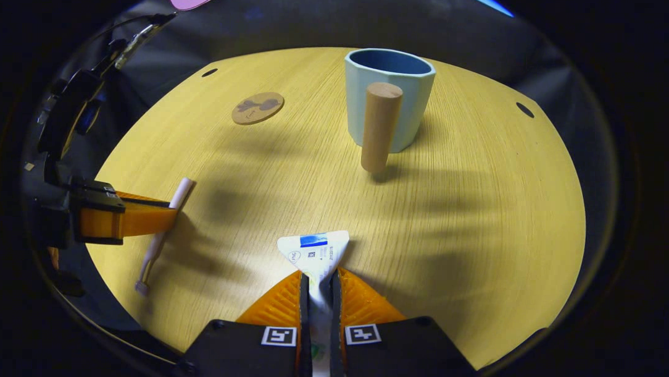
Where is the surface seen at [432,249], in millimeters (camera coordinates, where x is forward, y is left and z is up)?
(144, -83, -57)

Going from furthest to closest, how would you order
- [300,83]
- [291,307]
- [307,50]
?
[307,50] → [300,83] → [291,307]

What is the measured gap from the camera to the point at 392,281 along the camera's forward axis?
0.439 ft

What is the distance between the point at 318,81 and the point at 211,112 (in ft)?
0.638

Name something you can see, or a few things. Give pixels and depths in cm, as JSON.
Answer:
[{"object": "white toothpaste tube", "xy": [315, 251], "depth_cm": 13.1}, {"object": "coaster", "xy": [257, 107], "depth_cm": 25.1}, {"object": "wooden handle", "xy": [379, 125], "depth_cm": 12.0}, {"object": "pale blue cup", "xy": [389, 96], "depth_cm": 10.0}]

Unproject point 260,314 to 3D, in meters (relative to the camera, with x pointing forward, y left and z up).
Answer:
(0.077, 0.037, -0.074)

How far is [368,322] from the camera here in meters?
0.074

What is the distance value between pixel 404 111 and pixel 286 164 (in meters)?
0.128

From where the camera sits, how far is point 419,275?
0.441ft

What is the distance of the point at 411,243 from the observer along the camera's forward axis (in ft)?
0.487

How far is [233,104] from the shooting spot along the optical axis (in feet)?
0.893

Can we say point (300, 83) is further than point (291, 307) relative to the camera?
Yes

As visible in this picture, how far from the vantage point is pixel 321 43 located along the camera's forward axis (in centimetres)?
40.0

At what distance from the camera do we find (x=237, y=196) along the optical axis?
180mm

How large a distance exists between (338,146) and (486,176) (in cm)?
17.6

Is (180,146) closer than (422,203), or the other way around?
(422,203)

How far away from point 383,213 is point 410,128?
94 mm

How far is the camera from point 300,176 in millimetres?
188
